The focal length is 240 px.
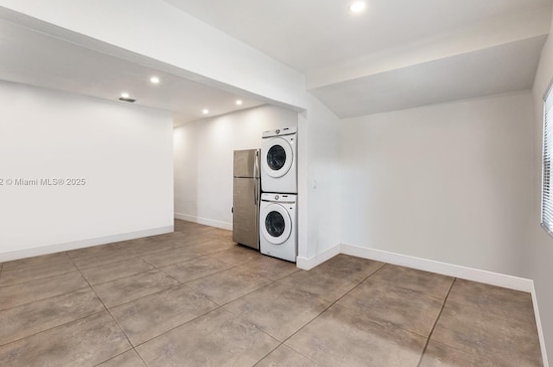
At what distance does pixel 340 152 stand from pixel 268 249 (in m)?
2.04

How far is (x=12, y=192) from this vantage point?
3725 millimetres

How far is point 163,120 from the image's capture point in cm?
541

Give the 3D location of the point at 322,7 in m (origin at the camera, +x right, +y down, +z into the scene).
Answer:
(0.37, -1.45, 1.99)

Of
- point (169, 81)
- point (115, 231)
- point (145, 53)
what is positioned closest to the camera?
point (145, 53)

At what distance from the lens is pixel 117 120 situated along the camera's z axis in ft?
15.6

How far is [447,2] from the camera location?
191cm

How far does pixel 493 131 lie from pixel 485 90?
0.52 m

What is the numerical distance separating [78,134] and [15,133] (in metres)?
0.77

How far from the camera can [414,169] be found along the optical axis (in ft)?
11.6

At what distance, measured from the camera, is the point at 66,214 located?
13.8 feet

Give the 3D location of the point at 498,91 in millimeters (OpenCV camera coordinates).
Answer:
(2608, -1077, 2866)

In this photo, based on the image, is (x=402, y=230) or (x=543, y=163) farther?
(x=402, y=230)

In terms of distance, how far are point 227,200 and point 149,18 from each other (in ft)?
13.7

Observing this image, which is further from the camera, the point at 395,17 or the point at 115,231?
the point at 115,231

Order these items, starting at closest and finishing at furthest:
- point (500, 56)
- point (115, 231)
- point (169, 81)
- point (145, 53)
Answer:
point (145, 53), point (500, 56), point (169, 81), point (115, 231)

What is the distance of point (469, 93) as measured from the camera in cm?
297

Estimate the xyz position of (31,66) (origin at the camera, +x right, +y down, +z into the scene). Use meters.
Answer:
(-3.10, -1.49, 3.07)

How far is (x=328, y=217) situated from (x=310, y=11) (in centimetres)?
281

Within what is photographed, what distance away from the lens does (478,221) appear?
10.1ft

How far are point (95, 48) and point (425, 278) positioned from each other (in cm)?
414

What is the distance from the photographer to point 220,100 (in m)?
4.54
